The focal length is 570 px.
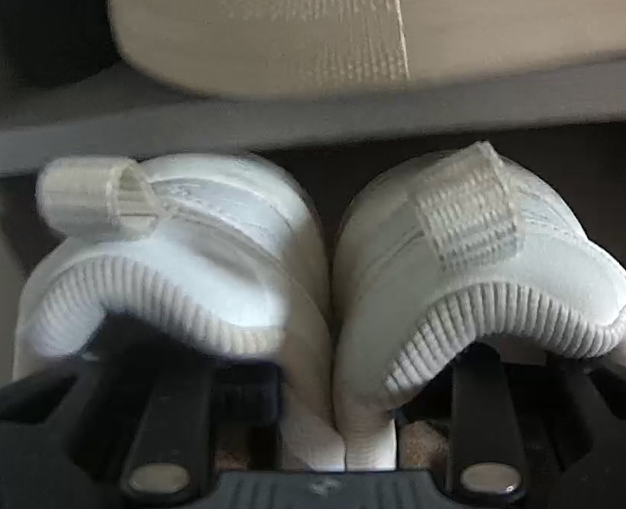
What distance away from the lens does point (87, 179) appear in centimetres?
7.7

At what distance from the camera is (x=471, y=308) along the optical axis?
0.081m

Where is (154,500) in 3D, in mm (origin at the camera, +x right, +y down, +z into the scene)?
(-19, 29, 61)

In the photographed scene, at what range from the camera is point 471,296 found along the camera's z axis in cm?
8.1

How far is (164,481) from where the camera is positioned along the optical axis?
0.207 feet

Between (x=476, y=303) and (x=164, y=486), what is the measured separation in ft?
0.164

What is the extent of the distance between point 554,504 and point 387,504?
0.065 feet

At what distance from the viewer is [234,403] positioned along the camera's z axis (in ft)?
0.293

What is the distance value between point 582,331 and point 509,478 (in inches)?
1.22

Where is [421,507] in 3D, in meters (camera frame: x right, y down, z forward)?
(0.012, 0.029, 0.059)

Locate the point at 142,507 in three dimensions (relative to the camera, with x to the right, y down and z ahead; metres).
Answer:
(-0.020, 0.030, 0.061)

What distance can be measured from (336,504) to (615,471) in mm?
35

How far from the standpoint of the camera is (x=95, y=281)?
0.083 meters

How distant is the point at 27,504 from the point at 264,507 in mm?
28

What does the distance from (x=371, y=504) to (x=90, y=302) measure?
53 mm

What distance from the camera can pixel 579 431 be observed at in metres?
0.071

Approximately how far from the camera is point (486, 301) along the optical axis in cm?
8.1

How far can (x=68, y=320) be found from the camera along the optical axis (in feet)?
0.284
